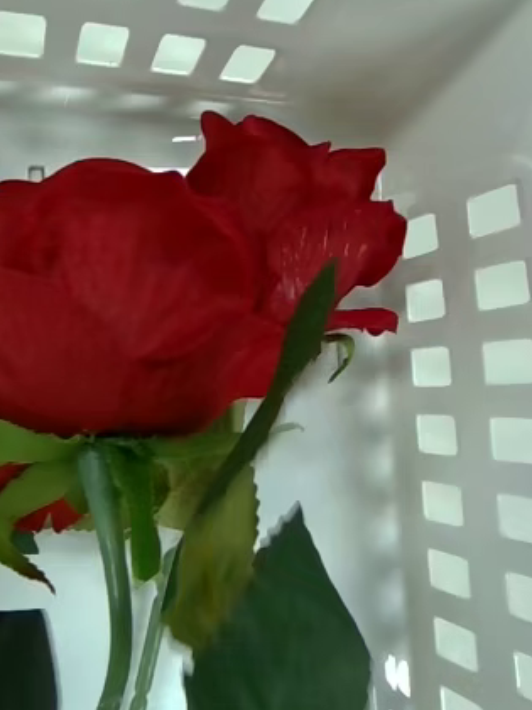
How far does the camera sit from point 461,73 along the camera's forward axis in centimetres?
22.1

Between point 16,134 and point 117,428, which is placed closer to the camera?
point 117,428

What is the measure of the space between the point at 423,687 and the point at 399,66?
0.755 feet

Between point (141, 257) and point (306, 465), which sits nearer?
point (141, 257)

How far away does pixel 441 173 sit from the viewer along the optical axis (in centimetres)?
23.5

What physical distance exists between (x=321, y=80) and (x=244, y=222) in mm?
90

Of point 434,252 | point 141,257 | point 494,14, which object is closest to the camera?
point 141,257

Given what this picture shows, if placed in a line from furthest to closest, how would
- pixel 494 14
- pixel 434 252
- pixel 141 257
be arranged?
1. pixel 434 252
2. pixel 494 14
3. pixel 141 257

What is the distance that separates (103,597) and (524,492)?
137 mm

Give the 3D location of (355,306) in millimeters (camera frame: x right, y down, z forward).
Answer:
(35, -19, 256)

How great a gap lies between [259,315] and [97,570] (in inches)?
4.17

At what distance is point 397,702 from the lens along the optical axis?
259 millimetres

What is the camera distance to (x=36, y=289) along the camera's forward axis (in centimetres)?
14.3

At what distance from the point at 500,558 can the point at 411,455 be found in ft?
0.165

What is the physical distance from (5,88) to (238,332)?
0.411 feet

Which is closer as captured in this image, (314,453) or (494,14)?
(494,14)

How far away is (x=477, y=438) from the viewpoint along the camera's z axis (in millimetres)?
228

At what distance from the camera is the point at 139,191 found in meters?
0.156

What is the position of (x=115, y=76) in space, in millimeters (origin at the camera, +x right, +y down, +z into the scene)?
(-51, -95, 220)

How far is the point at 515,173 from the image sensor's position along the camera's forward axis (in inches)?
8.04

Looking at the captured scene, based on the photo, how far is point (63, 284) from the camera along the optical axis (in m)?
0.146

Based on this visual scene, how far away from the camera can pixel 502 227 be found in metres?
0.211

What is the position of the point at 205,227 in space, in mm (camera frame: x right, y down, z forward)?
(-15, -31, 160)
